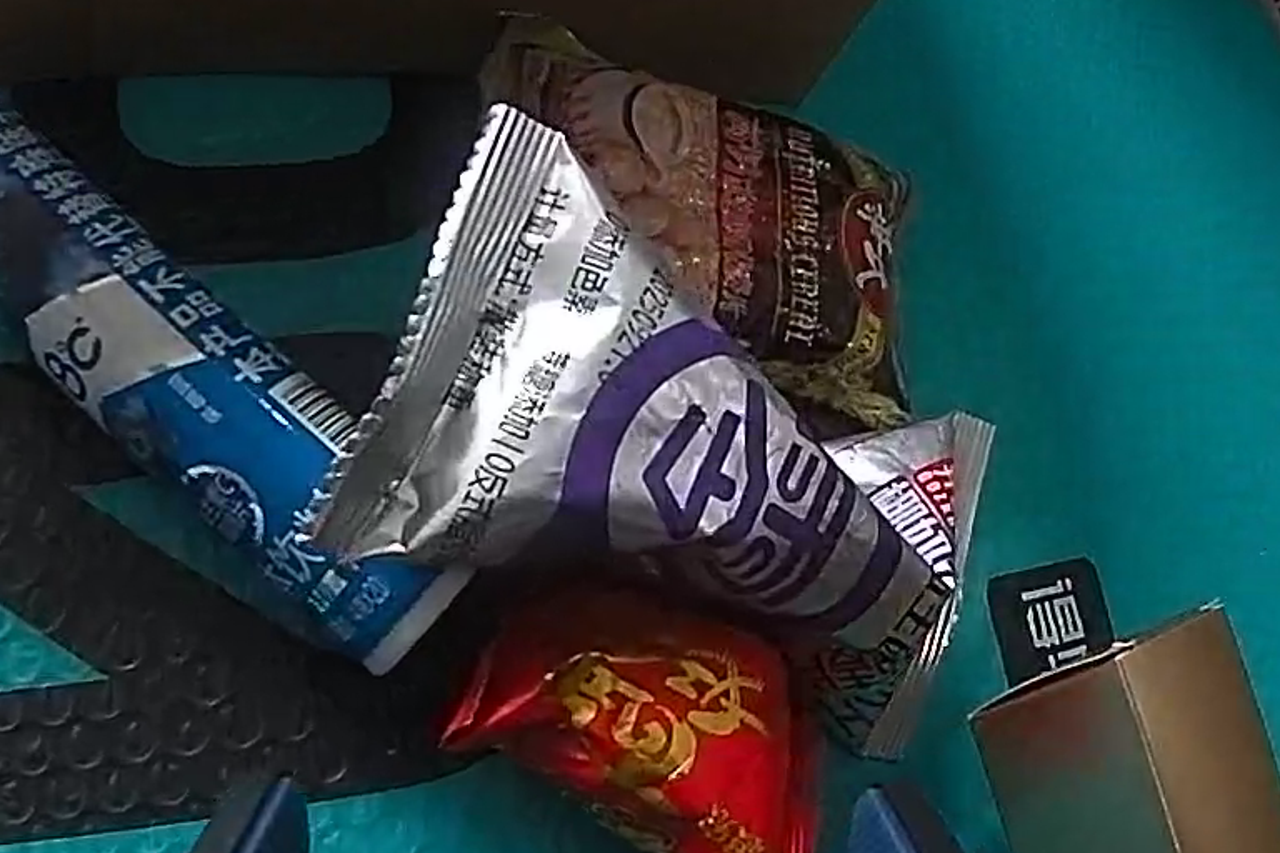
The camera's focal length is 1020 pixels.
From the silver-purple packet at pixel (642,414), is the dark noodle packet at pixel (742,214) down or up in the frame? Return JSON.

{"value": "up"}

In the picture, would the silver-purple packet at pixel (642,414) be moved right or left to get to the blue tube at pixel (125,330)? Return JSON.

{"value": "left"}

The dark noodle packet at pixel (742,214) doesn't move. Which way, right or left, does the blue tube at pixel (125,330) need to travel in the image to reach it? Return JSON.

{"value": "right"}

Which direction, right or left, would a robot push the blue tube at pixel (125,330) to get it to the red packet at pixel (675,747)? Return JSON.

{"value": "right"}

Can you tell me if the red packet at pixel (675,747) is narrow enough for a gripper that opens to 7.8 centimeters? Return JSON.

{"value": true}

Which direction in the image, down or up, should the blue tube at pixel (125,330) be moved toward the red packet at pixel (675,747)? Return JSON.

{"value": "down"}

